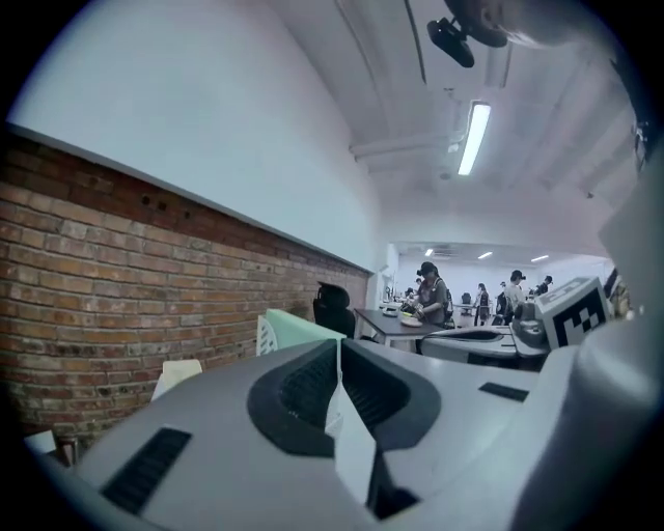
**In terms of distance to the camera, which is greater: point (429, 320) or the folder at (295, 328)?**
Point (429, 320)

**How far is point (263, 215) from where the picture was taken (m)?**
~0.75 m

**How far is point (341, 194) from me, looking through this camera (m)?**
~1.53 m

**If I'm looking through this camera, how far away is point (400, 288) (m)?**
~5.15 m

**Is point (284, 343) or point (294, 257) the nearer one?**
Point (284, 343)

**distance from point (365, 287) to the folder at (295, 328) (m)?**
~2.81 m

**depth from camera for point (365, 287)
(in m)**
~3.02 m

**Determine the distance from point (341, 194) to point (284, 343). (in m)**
~1.52 m

